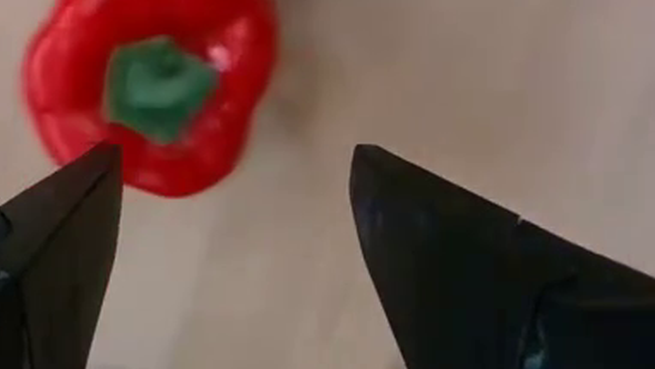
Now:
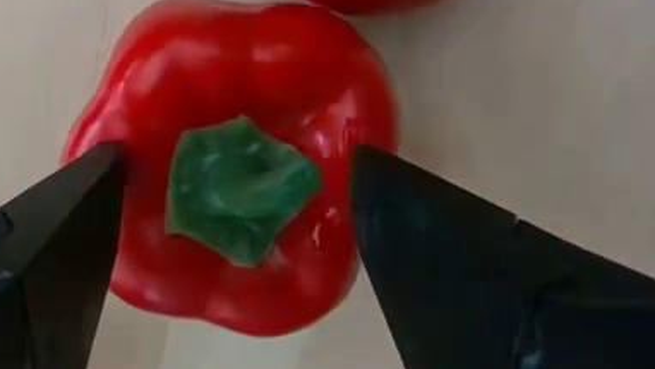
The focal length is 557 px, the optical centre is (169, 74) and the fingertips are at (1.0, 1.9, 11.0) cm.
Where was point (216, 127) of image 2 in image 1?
[141, 43]
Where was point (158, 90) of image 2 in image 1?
[98, 13]
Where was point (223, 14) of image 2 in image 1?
out of view
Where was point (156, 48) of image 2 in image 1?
out of view
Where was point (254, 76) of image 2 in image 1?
[172, 4]
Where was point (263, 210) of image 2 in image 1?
[174, 104]
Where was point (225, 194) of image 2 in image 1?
[147, 93]
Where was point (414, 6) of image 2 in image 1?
out of view
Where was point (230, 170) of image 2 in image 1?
[151, 75]
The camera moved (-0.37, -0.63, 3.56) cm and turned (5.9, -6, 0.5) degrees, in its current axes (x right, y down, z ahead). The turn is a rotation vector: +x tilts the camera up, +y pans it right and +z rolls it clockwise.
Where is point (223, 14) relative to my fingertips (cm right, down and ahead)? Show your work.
In image 1: out of view, so can't triangulate
Depth by eye ≈ 10.8 cm
Right of the camera = (x − centre x) × depth ÷ focal length = (223 − 169) × 10.8 ÷ 557 = 1.0 cm
Down from the camera = (y − centre y) × depth ÷ focal length = (14 − 74) × 10.8 ÷ 557 = -1.2 cm
Offset = (right, down, depth) − fingertips = (1.0, -1.2, 10.8) − (1.0, 1.9, 11.0) = (0.0, -3.1, -0.2) cm
If I closed now, would that point be between the fingertips? no
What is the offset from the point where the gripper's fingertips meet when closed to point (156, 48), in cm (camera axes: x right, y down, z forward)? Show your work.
In image 1: out of view, so can't triangulate
Depth by eye ≈ 10.3 cm
Right of the camera = (x − centre x) × depth ÷ focal length = (156 − 169) × 10.3 ÷ 557 = -0.2 cm
Down from the camera = (y − centre y) × depth ÷ focal length = (48 − 74) × 10.3 ÷ 557 = -0.5 cm
Offset = (right, down, depth) − fingertips = (-0.2, -0.5, 10.3) − (1.0, 1.9, 11.0) = (-1.2, -2.4, -0.7) cm
If I closed now, would that point be between the fingertips? no
